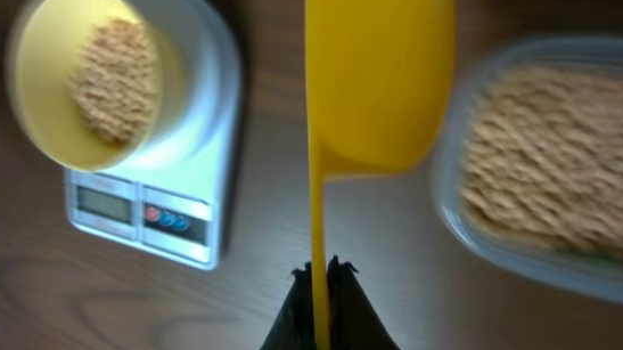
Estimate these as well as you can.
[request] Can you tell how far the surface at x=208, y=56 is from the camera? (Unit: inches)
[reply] 10.1 in
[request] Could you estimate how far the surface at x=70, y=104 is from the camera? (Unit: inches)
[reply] 10.6 in
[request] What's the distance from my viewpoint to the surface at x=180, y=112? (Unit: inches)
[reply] 10.4 in
